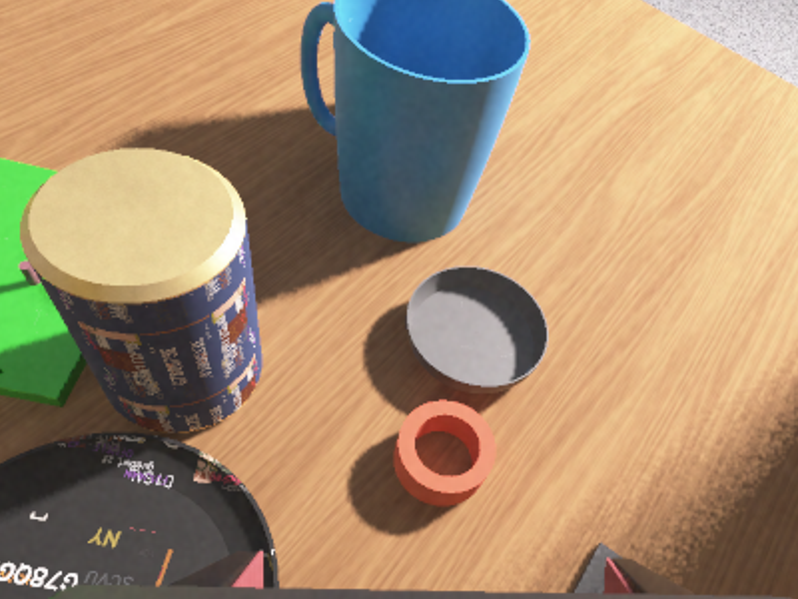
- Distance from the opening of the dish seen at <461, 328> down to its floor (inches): 0.6
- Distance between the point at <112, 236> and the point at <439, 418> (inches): 6.4
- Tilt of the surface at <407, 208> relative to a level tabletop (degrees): 85
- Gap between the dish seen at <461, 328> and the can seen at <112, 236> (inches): 3.0
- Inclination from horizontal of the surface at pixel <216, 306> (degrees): 90
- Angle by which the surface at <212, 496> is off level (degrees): 18
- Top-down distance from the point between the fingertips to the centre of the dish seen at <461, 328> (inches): 6.4
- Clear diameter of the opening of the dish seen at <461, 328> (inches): 3.0
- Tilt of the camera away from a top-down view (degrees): 38
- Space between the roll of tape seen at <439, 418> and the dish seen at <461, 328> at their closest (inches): 0.5
